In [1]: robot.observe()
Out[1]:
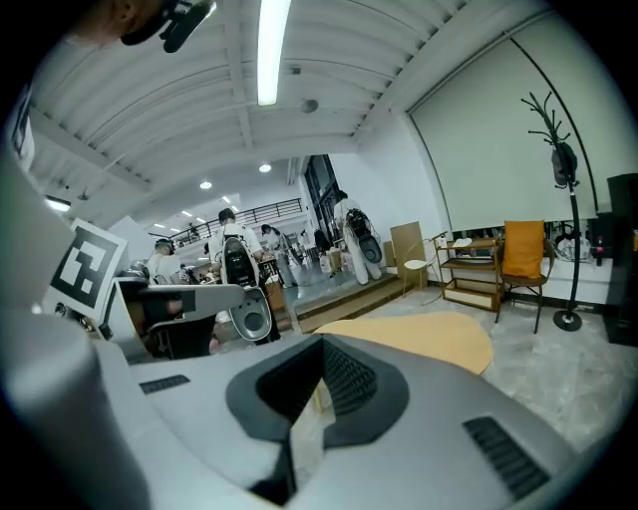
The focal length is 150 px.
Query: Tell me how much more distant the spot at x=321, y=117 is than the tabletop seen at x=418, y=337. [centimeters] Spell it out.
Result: One hundred twenty-one centimetres
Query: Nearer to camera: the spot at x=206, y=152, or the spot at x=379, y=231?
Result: The spot at x=206, y=152
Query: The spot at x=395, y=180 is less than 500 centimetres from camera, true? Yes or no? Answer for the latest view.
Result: Yes
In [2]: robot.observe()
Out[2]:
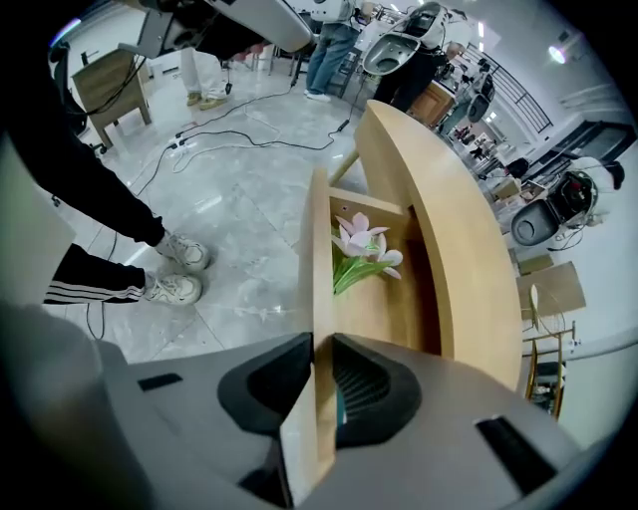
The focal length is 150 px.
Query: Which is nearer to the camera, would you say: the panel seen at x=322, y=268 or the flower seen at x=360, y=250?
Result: The panel
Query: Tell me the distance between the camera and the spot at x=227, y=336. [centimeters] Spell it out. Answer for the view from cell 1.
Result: Two hundred four centimetres
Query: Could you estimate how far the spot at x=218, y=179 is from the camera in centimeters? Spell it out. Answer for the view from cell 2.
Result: Fifty-nine centimetres
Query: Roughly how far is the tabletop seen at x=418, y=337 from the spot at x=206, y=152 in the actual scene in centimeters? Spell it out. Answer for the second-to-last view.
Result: Three hundred twenty centimetres
